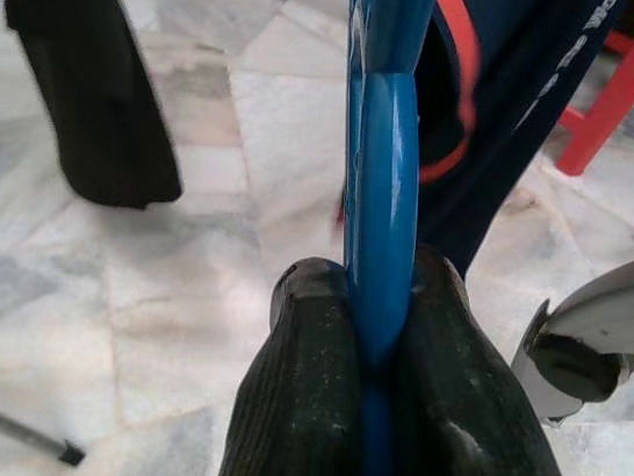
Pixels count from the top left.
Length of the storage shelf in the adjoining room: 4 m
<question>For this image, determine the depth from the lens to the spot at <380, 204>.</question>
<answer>The spot at <380, 204> lies at roughly 6.8 cm from the camera.</answer>
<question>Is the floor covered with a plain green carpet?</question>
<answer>No, it is pale, marble-like stone.</answer>
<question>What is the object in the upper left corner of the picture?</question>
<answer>It is a dark, elongated object with a rounded lower end.</answer>
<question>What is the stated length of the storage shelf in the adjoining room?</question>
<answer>4 m</answer>
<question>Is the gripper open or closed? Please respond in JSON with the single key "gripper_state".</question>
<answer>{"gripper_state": "closed"}</answer>
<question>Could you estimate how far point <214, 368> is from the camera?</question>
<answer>Seen from the camera, point <214, 368> lies at a depth of 80.7 cm.</answer>
